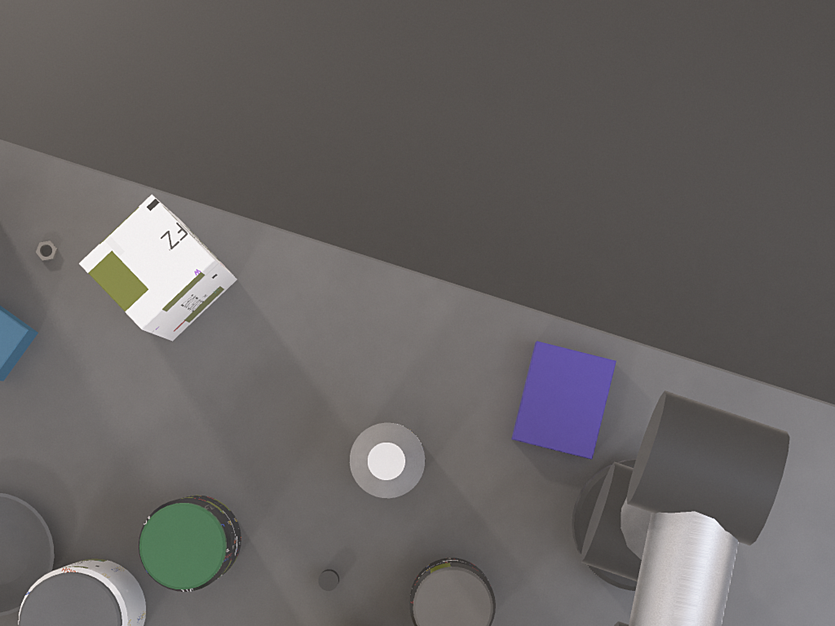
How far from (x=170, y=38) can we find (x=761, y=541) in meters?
1.176

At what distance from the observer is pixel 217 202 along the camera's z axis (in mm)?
2772

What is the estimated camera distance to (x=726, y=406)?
1.944 meters

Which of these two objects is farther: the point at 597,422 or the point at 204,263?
the point at 597,422

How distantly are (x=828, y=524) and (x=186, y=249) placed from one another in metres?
0.623

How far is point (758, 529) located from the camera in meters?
1.568

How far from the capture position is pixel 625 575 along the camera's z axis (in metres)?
1.799

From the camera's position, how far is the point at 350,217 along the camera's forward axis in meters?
2.771

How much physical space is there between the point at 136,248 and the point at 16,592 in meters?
0.372

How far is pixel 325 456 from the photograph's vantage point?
194.2 centimetres

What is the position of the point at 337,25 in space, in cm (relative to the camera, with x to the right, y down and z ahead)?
(-10.0, -36.1, 278.4)

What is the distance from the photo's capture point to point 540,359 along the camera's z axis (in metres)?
1.918

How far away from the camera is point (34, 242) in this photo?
195.3cm

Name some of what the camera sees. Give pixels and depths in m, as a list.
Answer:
- nut (41,246): 1.946 m
- jar (189,543): 1.808 m

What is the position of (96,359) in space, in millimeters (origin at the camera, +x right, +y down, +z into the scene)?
(-282, 40, 1947)

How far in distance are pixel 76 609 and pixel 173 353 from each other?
0.265 meters

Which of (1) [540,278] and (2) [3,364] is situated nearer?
(2) [3,364]

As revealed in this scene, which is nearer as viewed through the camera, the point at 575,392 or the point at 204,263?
the point at 204,263
